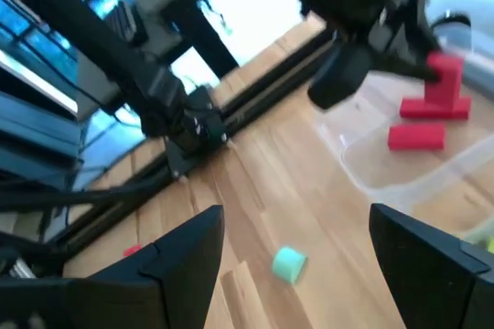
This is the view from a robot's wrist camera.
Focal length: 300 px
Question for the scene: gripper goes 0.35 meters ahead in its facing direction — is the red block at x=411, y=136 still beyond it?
Nope
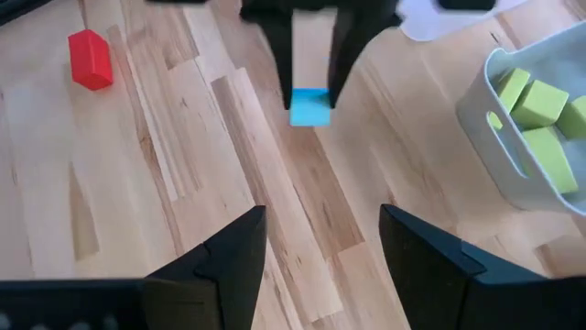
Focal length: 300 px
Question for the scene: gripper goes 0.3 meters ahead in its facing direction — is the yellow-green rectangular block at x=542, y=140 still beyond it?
Nope
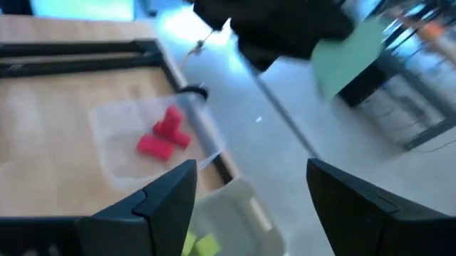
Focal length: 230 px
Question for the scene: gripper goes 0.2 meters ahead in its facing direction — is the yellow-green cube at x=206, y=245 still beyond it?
Nope
